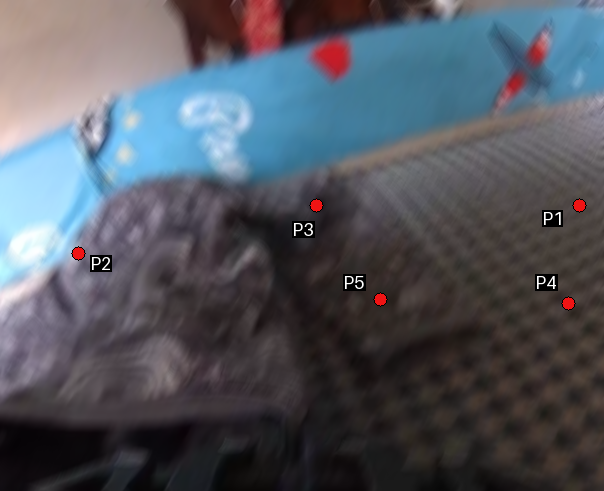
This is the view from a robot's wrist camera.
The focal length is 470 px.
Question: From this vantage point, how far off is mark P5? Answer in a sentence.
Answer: In camera coordinates, mark P5 has a depth of 0.383 metres.

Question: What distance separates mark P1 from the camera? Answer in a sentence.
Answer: In this image, the depth of mark P1 is roughly 0.431 metres.

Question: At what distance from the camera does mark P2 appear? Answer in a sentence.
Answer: In camera coordinates, mark P2 has a depth of 0.417 metres.

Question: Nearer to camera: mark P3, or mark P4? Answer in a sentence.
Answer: When mark P3 and mark P4 are compared by distance to the camera, the closer is mark P4.

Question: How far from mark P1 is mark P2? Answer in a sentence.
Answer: The distance from mark P2 to mark P1 is 0.503 metres.

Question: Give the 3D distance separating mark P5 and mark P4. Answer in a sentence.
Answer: Measured point to point, mark P5 and mark P4 are 0.155 metres apart.

